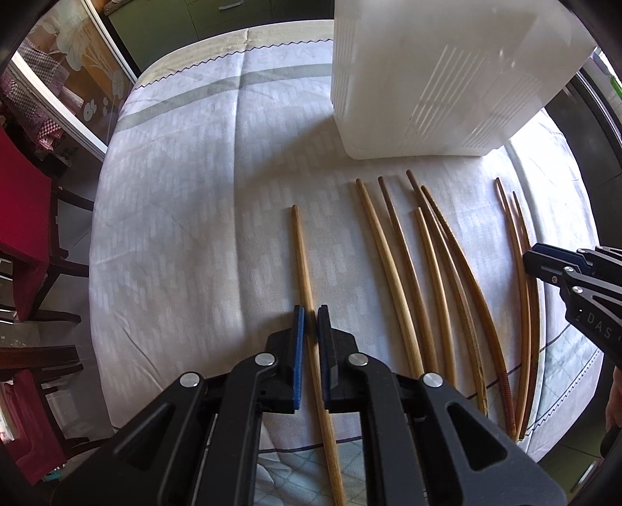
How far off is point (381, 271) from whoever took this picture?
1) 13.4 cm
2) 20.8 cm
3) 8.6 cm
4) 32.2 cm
1) 13.4 cm

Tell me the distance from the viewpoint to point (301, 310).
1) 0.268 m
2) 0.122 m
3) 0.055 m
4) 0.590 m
2) 0.122 m

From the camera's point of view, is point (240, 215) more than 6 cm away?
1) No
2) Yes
2) Yes

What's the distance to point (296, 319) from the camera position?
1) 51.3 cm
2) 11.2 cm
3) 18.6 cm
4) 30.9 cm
2) 11.2 cm

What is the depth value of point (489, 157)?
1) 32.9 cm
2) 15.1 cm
2) 15.1 cm

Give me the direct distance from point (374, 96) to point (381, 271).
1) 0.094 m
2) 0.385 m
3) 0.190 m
1) 0.094 m

